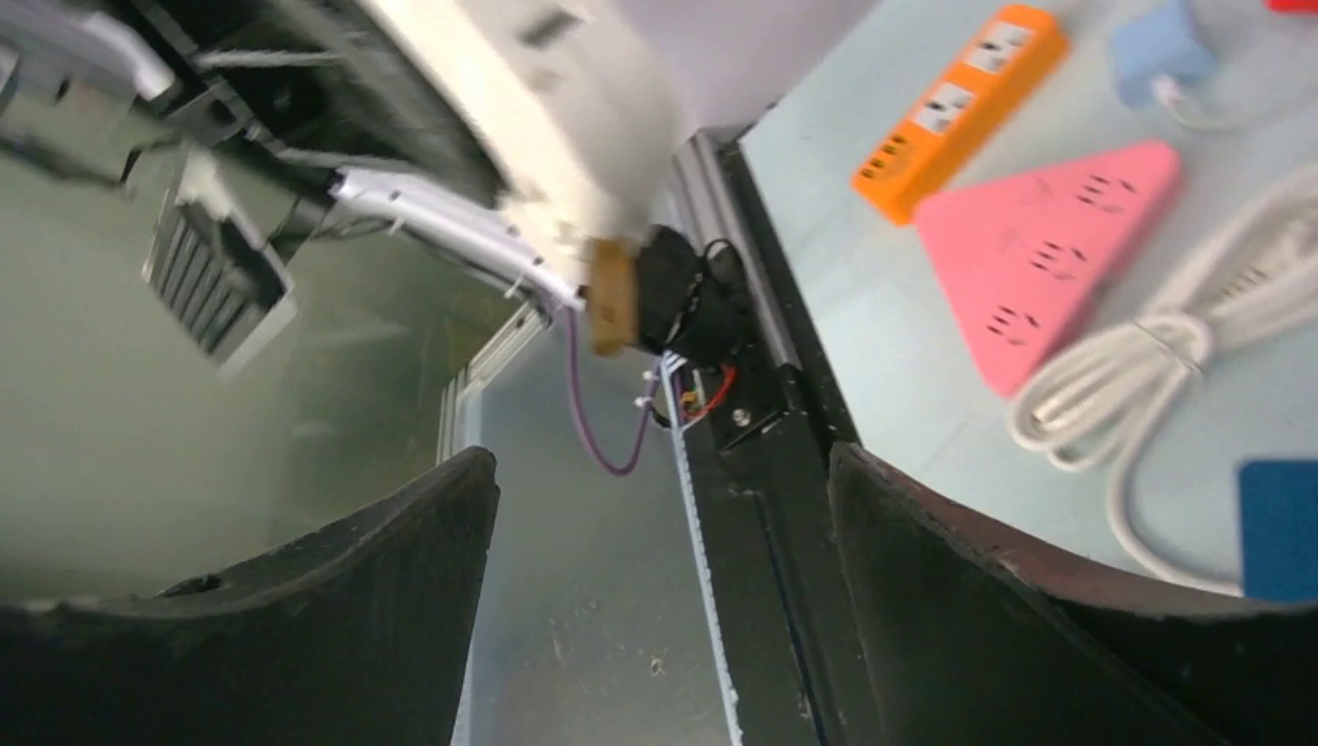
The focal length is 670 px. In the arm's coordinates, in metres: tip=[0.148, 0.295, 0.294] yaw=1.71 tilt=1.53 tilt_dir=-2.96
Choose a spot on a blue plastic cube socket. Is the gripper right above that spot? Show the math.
Blue plastic cube socket: pixel (1160, 47)
Going straight down, the gripper lands at: (1097, 658)
Offset right in the picture ≈ 0.150 m
Offset up in the picture ≈ 0.289 m
Picture right, in the arm's axes = (cos(yaw), sin(yaw)) = (cos(1.71), sin(1.71)) = (-0.139, 0.990)
Picture up, in the arm's axes = (-sin(yaw), cos(yaw)) = (-0.990, -0.139)
Move = offset right * picture right + offset up * picture up = 0.150 * (-0.139, 0.990) + 0.289 * (-0.990, -0.139) = (-0.307, 0.108) m
New position = tip + move = (0.148, 0.295) + (-0.307, 0.108) = (-0.159, 0.403) m
Distance to move = sqrt((-0.307)^2 + 0.108^2) = 0.325 m
Lined up (within 0.02 m)? 0.325 >= 0.02, so no
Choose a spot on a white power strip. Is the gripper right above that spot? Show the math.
White power strip: pixel (1096, 403)
Going straight down, the gripper lands at: (1097, 658)
Offset right in the picture ≈ 0.047 m
Offset up in the picture ≈ 0.109 m
Picture right, in the arm's axes = (cos(yaw), sin(yaw)) = (cos(1.71), sin(1.71)) = (-0.139, 0.990)
Picture up, in the arm's axes = (-sin(yaw), cos(yaw)) = (-0.990, -0.139)
Move = offset right * picture right + offset up * picture up = 0.047 * (-0.139, 0.990) + 0.109 * (-0.990, -0.139) = (-0.114, 0.031) m
New position = tip + move = (0.148, 0.295) + (-0.114, 0.031) = (0.034, 0.326) m
Distance to move = sqrt((-0.114)^2 + 0.031^2) = 0.118 m
Lined up (within 0.02 m)? 0.118 >= 0.02, so no
